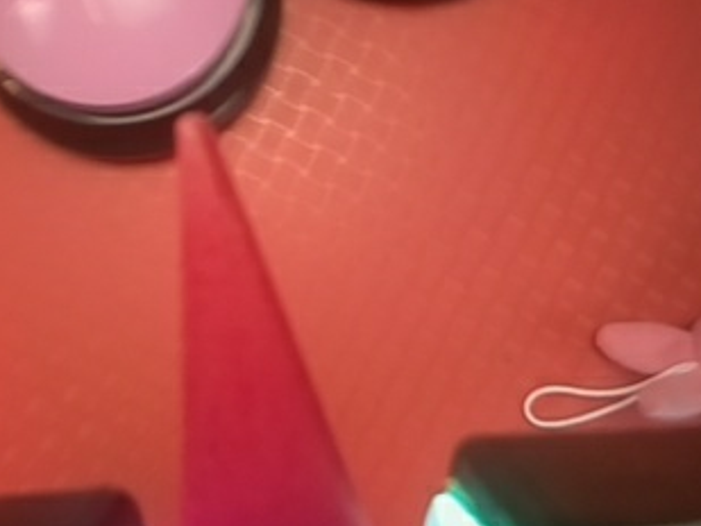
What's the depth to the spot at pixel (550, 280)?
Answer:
22.0cm.
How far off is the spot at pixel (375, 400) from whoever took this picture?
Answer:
21.2cm.
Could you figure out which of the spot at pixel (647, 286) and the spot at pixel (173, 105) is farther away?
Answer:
The spot at pixel (647, 286).
